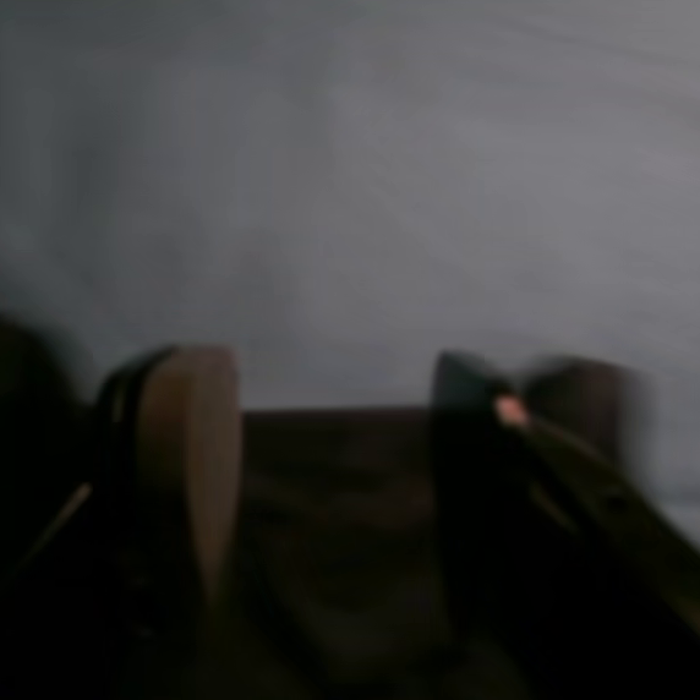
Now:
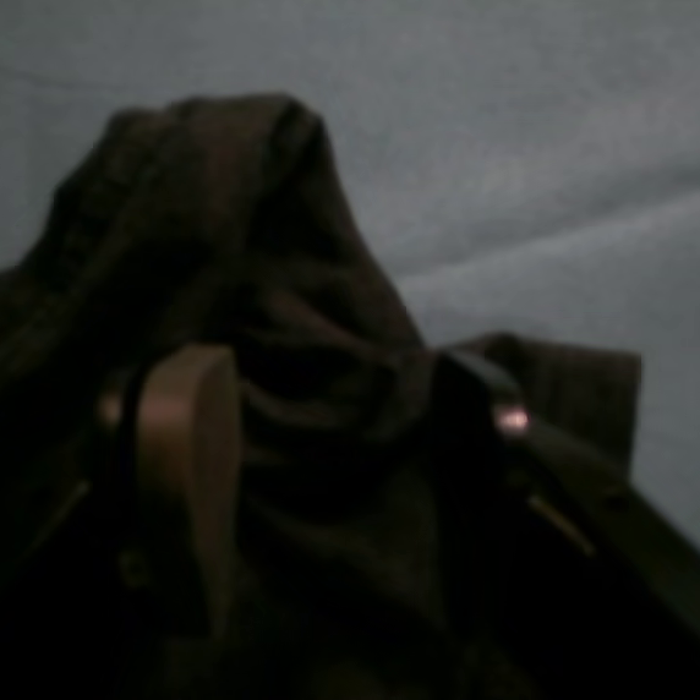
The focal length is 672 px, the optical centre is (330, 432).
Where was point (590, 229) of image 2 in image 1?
out of view
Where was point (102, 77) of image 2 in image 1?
[470, 283]
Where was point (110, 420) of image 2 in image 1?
on the gripper
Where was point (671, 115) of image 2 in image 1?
out of view
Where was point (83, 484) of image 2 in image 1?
on the gripper
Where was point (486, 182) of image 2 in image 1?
[697, 456]
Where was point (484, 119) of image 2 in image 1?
out of view
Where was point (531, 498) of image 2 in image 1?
on the gripper
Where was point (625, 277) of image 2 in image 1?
out of view
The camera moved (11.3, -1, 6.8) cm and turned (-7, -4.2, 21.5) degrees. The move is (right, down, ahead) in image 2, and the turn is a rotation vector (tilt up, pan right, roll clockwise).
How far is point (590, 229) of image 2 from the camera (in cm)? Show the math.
Same point in image 1: out of view, so can't triangulate
Depth ~ 19.2 cm
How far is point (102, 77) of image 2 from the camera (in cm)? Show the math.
Same point in image 1: (470, 283)
Lens distortion: small
Corrected for the turn = (470, 283) rotated by (7, 4.2, -21.5) degrees = (444, 139)
Parallax in x = 444 - 102 = 342 px
Pixels from centre = 444 - 330 = 114 px
Depth = (focal length * move right - pixels from centre * move ahead) / parallax = (672 * 11.3 - 114 * 6.8) / 342 = (7593.6 - 775.2) / 342 = 6818.4 / 342 = 19.9 cm
